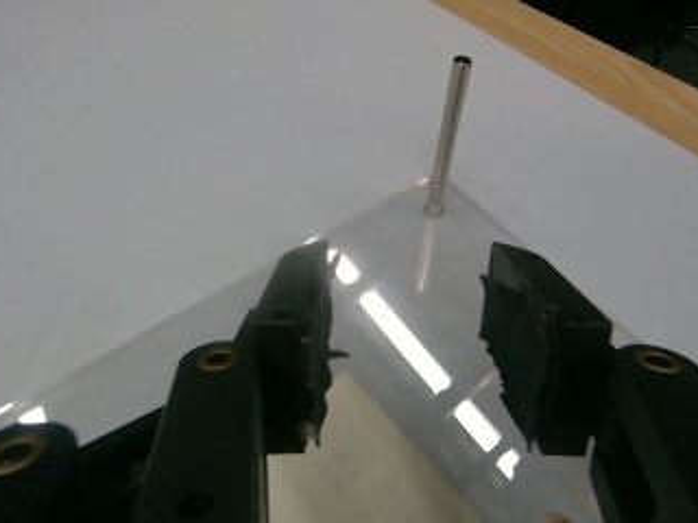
Depth reading at the spot at (393, 391) (inches)?
Approximately 6.1 inches
checking depth order, the spot at (430, 365) or the spot at (683, 127) nearer the camera?
The spot at (430, 365)
Estimate the camera's range to the spot at (38, 362). (in inches)
Approximately 6.4 inches
I need the actual distance from the spot at (393, 391) to the spot at (38, 362), not the on-screen one. (in inches)
Approximately 4.8 inches
Report the depth value at the spot at (9, 203). (in inches)
Approximately 8.2 inches
what depth is the spot at (498, 168) at
(in inches)
Approximately 8.5 inches
How far is the spot at (319, 175) away from the spot at (498, 168) (inches)?
Approximately 3.2 inches
